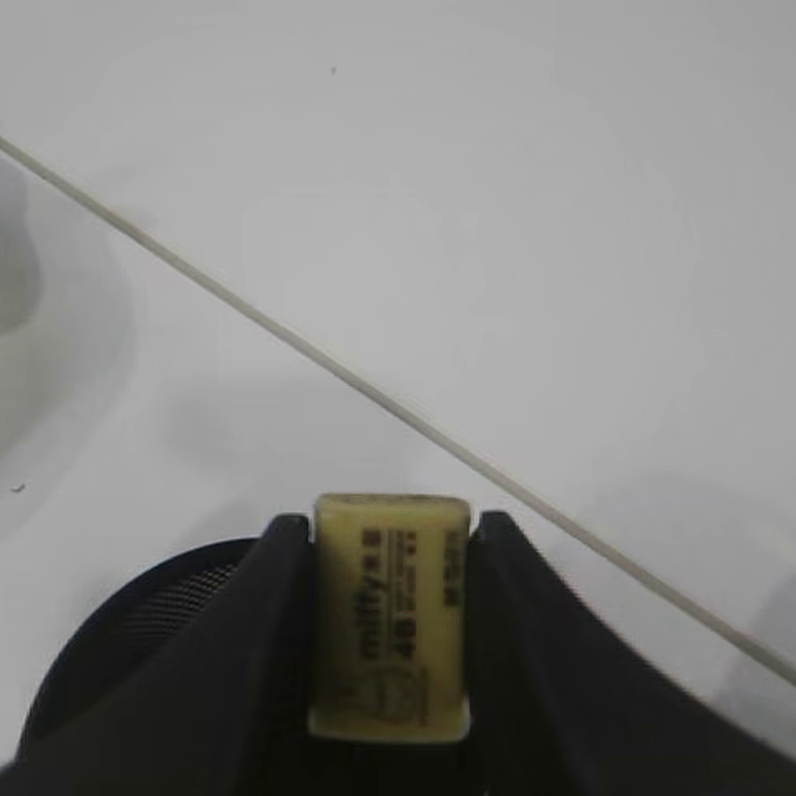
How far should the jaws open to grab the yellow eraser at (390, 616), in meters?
Probably around 0.02 m.
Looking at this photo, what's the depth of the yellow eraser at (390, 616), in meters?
It's 0.11 m away.
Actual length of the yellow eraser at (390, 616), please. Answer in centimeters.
close to 3 cm
